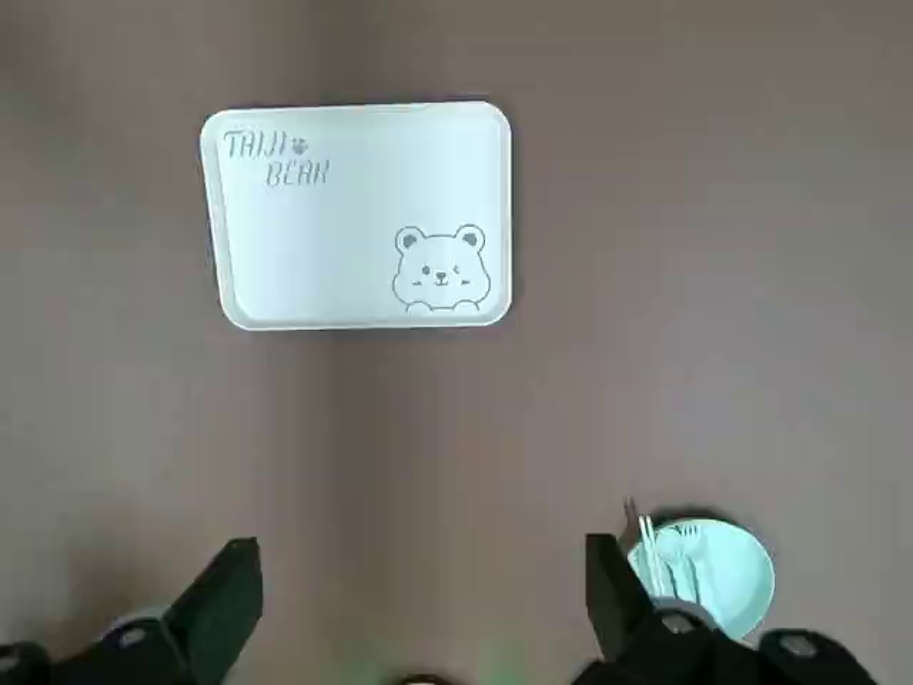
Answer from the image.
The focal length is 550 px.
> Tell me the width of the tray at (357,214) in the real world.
0.311 m.
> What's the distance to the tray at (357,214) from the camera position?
0.565 m.
